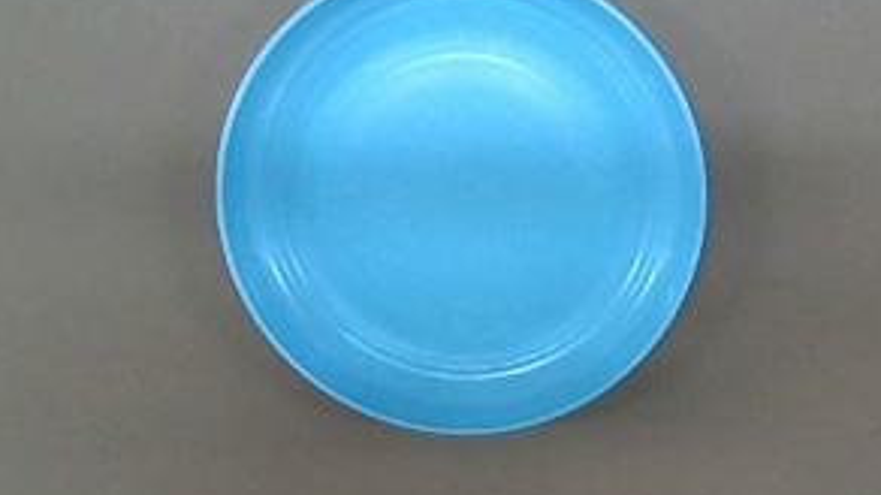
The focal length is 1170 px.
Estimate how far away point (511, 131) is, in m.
0.48
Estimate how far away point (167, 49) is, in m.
0.48
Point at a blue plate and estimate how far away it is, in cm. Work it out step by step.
Location: (463, 182)
Edges: (218, 193), (704, 193)
Size in the image = 704 − 218 = 486 px
Physical size ≈ 19.7 cm
Depth = focal length × physical size / size in the image = 1170 × 19.7 / 486 = 47.4 cm
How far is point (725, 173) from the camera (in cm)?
49.3
